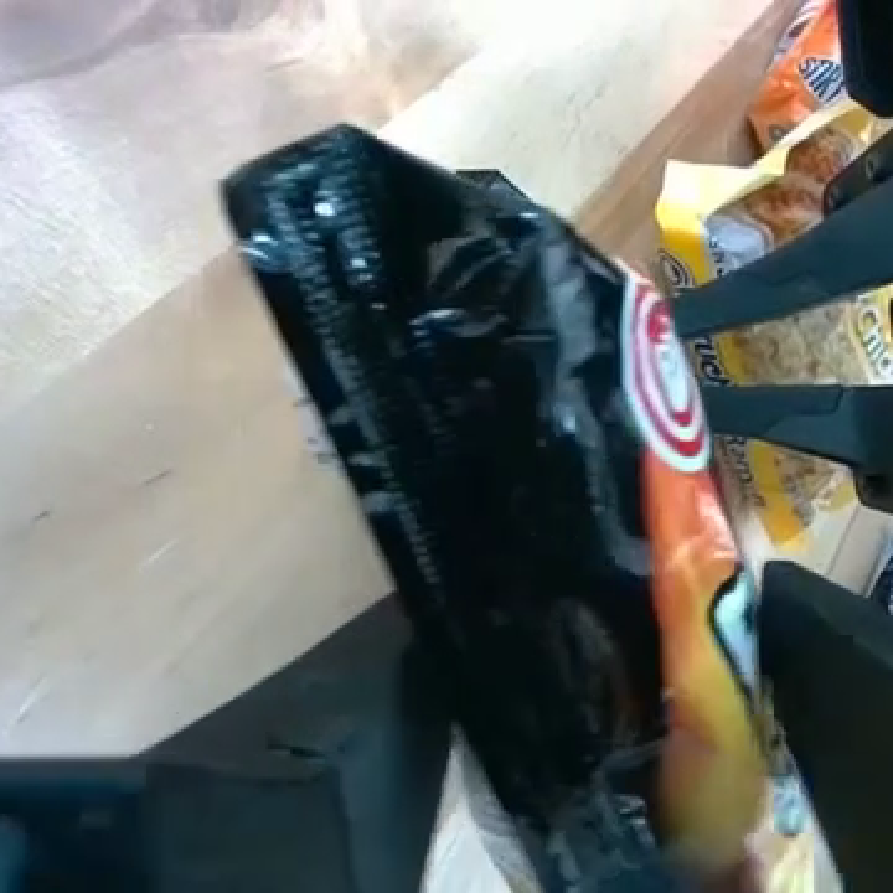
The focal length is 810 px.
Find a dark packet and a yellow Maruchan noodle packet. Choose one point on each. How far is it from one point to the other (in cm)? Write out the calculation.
Dark packet: at (482, 346), depth ~ 8.1 cm
Yellow Maruchan noodle packet: at (730, 209), depth ~ 21.5 cm
Gap across the image ~ 7.9 cm
Depth gap = 21.5 - 8.1 = 13.4 cm
Total distance = sqrt(gap across the image**2 + depth gap**2) = sqrt(7.9**2 + 13.4**2) = 15.6 cm
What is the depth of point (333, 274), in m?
0.076
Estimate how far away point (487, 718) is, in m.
0.085
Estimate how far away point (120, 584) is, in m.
0.126
